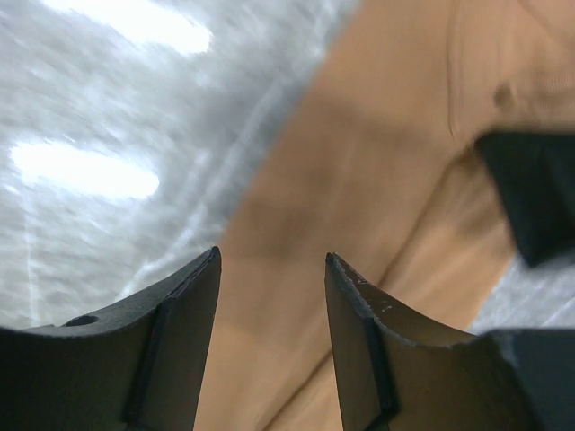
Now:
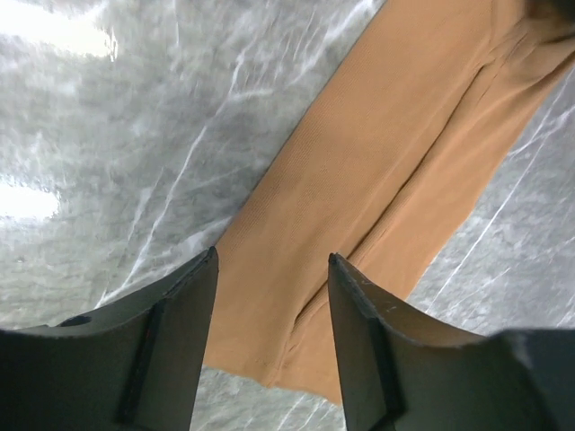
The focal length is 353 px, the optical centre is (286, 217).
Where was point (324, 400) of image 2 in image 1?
hidden
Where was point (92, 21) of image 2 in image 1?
out of view
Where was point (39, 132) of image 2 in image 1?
[99, 72]
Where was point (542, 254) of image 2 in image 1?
out of view
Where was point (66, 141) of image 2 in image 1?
[125, 85]
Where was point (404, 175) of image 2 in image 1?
hidden
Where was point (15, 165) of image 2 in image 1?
[72, 107]
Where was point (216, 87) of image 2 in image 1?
[297, 38]
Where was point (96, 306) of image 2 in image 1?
[138, 275]
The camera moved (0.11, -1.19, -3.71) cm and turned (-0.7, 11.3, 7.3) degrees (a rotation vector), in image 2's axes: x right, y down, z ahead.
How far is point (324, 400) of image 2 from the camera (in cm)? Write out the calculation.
Match in image 1: hidden, so can't triangulate
Estimated depth ≈ 34.2 cm
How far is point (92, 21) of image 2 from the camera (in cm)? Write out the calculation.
Match in image 1: out of view, so can't triangulate
Estimated depth ≈ 17.0 cm
